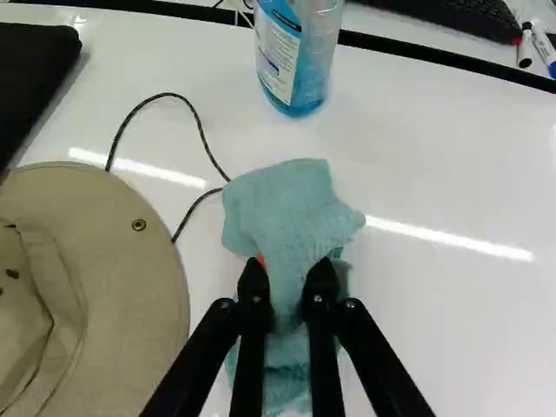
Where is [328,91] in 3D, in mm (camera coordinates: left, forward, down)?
(-59, 284, -171)

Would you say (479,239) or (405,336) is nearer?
(405,336)

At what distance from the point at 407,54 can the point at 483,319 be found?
37.3cm

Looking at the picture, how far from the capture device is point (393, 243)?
22.1 cm

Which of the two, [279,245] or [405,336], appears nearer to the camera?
[279,245]

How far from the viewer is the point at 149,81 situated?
27.4cm

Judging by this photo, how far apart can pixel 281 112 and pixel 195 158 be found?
0.12m

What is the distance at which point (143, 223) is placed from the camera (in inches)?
8.21

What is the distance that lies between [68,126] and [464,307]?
49.0 cm

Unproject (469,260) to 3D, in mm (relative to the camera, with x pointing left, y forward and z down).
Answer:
(-197, 219, 47)

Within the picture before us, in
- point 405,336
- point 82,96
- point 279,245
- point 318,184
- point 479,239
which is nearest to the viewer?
point 279,245

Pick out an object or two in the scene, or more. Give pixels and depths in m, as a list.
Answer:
- bunched green towel [291,209]: 0.144 m

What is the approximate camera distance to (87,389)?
15.4 cm

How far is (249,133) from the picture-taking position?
0.837ft

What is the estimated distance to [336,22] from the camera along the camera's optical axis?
0.585 feet

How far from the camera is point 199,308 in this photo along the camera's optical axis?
0.19m

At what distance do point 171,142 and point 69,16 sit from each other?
1.052 feet

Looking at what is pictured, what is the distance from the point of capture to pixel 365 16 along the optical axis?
33.3 cm
